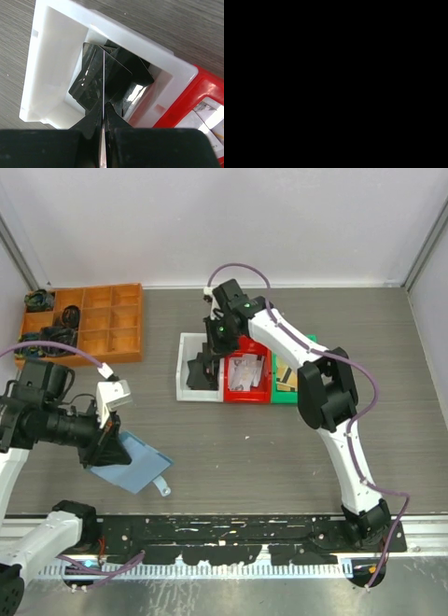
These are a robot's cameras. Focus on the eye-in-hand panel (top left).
Operator: What distance along the pointing axis separates the jaws from the white bin near (47, 63) (inches)? Round it. Answer in JSON.
Robot: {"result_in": 1}
Operator: how much to nudge the hand left or right for the white bin near (47, 63)
Answer in inches. Round it. Answer in JSON. Use signs: + is right.
Robot: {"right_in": -2}
Operator: Which do the jaws come closer to, the red bin near (211, 84) or the single card near (102, 77)? Answer in JSON.
Robot: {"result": "single card"}
